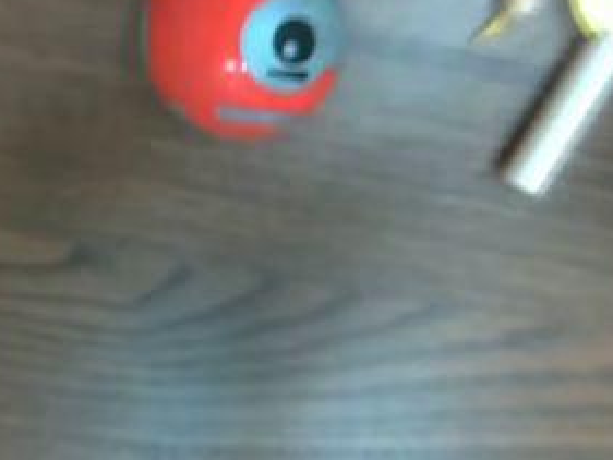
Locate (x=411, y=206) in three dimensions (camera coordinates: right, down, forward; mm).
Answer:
(37, -8, 255)

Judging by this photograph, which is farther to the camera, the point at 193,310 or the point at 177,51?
the point at 193,310

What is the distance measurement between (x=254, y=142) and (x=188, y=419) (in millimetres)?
113

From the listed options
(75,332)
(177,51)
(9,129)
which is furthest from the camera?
(75,332)

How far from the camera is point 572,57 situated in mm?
241

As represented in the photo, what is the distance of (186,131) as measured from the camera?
246 mm

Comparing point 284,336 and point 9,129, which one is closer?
point 9,129

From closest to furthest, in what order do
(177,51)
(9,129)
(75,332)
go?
1. (177,51)
2. (9,129)
3. (75,332)

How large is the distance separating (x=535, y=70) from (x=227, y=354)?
0.150 meters

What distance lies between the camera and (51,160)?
249 millimetres

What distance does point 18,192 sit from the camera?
25.1 cm

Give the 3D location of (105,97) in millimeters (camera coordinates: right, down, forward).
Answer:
(-69, -45, 243)

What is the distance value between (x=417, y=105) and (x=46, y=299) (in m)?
0.153

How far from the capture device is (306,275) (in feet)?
0.858

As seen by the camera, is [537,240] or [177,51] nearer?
[177,51]

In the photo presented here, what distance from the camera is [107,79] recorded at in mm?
241

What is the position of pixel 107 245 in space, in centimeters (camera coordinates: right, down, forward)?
(-7.2, 0.6, 25.7)

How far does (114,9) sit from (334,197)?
9.7 cm

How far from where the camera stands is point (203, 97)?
192 mm

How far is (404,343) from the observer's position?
269mm

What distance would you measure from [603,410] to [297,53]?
191 millimetres

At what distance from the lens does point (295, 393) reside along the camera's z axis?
0.275 metres

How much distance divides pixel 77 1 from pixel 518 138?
0.155 metres
